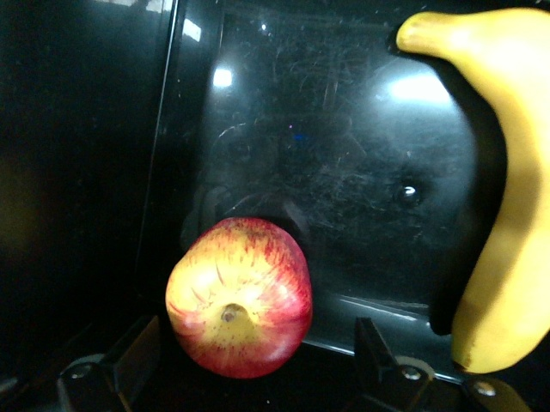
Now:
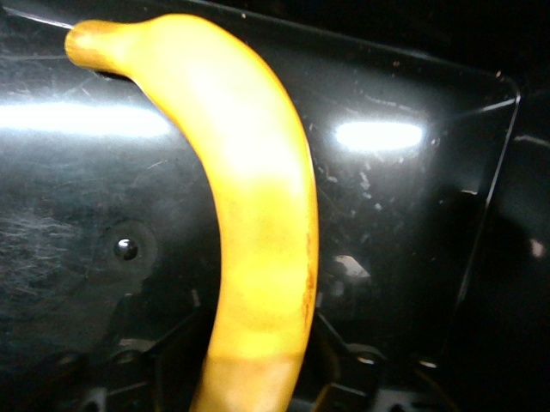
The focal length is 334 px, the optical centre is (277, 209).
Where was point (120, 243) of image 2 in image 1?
[404, 189]
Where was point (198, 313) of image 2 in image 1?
[456, 245]
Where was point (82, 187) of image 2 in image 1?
[379, 145]
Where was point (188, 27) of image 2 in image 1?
[533, 21]
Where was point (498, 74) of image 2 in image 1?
out of view
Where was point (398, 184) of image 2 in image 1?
out of view
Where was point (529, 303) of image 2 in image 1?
out of view
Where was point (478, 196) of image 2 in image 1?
out of view
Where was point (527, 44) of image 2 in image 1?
out of view
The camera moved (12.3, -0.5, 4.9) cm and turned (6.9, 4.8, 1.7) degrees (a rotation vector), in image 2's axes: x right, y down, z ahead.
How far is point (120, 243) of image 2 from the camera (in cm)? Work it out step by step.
Same point in image 1: (404, 189)
Lens distortion: small
Without the rotation = (404, 189) rotated by (-6.9, -4.8, -1.7) degrees = (373, 226)
Parallax in x = 373 - 120 = 253 px
Pixels from centre = 373 - 277 = 96 px
Depth = (focal length * move right - pixels from centre * move ahead) / parallax = (334 * 12.3 - 96 * 4.9) / 253 = (4108.2 - 470.4) / 253 = 3637.8 / 253 = 14.4 cm
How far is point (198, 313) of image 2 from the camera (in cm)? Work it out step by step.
Same point in image 1: (456, 245)
Lens distortion: small
Without the rotation = (456, 245) rotated by (-6.9, -4.8, -1.7) degrees = (426, 279)
Parallax in x = 426 - 198 = 228 px
Pixels from centre = 426 - 277 = 149 px
Depth = (focal length * move right - pixels from centre * move ahead) / parallax = (334 * 12.3 - 149 * 4.9) / 228 = (4108.2 - 730.1) / 228 = 3378.1 / 228 = 14.8 cm
